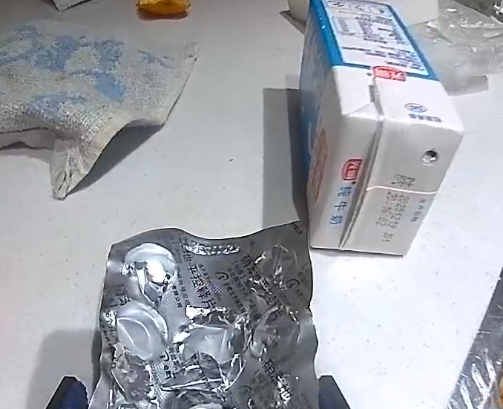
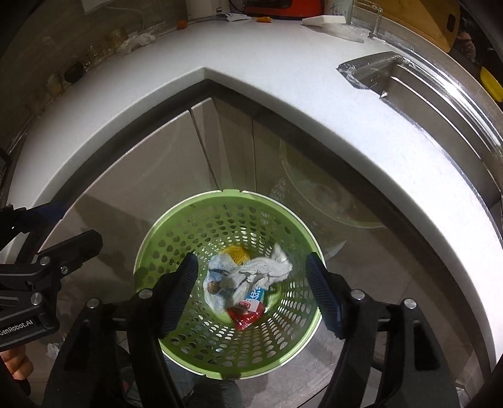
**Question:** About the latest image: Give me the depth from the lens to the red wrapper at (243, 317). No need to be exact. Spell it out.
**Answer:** Forty centimetres

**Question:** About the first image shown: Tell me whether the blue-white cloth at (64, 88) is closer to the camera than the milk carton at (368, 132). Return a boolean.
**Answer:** False

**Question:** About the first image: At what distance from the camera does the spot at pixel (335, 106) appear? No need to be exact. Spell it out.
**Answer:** Fourteen centimetres

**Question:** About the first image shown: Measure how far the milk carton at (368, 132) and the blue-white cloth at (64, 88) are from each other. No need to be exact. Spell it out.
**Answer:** Fourteen centimetres

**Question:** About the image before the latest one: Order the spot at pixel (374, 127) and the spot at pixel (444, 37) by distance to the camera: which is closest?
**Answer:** The spot at pixel (374, 127)

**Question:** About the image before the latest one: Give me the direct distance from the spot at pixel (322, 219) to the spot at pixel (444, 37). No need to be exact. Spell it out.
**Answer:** Eighteen centimetres

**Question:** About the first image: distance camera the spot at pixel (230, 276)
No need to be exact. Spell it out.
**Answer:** Fourteen centimetres

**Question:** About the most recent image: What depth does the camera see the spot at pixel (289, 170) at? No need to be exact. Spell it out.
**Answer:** Twenty-three centimetres

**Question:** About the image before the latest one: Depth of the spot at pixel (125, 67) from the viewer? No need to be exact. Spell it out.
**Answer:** Twenty-five centimetres

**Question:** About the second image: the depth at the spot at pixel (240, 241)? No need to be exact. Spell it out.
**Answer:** Forty-three centimetres

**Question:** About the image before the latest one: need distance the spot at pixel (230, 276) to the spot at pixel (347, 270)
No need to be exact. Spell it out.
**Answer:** Five centimetres

